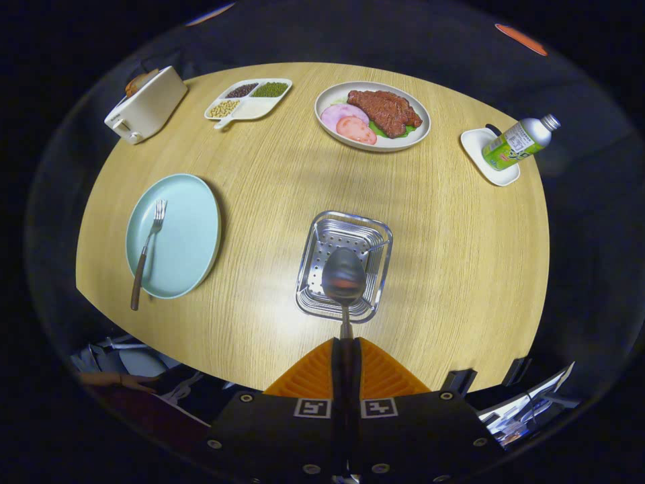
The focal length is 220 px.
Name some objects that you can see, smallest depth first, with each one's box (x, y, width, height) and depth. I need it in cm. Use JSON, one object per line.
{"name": "light blue plate", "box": [126, 173, 94, 125], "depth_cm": 26.0}
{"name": "brown meat", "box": [347, 90, 75, 48], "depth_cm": 28.3}
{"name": "white divided dish", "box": [204, 78, 88, 51], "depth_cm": 28.4}
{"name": "tomato slice", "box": [336, 116, 41, 29], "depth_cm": 29.0}
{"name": "white oval plate", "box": [314, 81, 117, 71], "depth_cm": 29.5}
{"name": "white divided dish", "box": [460, 128, 60, 58], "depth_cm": 31.7}

